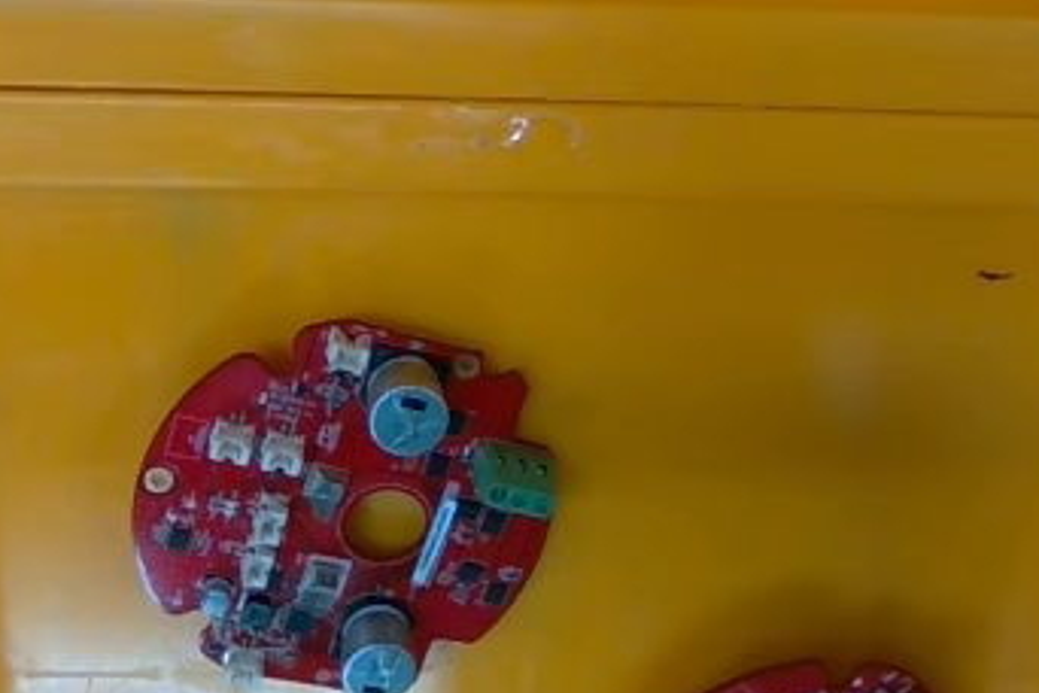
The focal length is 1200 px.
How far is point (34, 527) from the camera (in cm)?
27.1
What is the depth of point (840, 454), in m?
0.28
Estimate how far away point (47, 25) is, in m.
0.18
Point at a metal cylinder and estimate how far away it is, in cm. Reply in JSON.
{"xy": [375, 651], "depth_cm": 26.2}
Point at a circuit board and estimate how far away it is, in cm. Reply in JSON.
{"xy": [253, 496], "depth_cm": 25.7}
